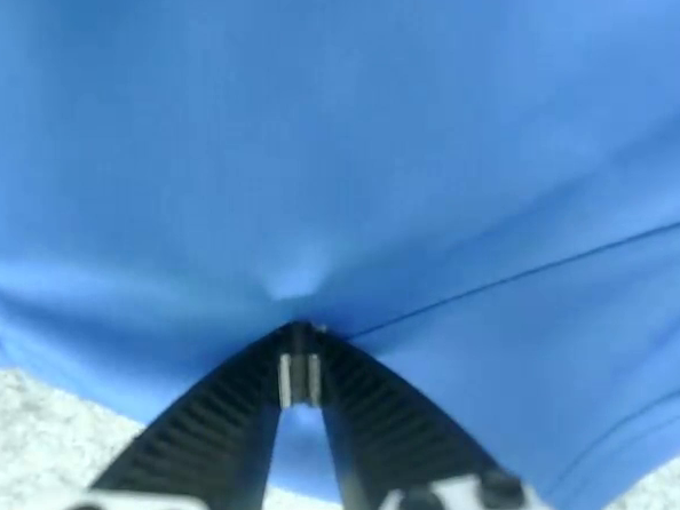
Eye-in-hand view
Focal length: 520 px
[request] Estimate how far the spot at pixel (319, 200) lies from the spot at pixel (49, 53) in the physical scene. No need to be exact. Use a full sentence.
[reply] Going straight from the spot at pixel (49, 53) to the spot at pixel (319, 200) covers 6 centimeters.
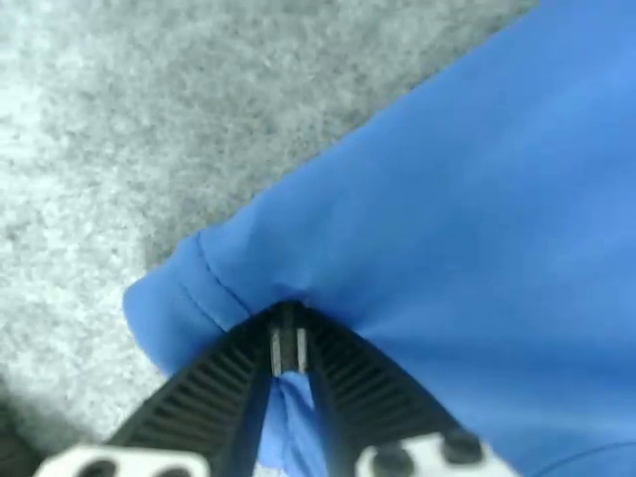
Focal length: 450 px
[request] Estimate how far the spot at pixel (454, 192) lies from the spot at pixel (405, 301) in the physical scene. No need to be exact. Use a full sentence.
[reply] Going straight from the spot at pixel (405, 301) to the spot at pixel (454, 192) covers 3 centimeters.
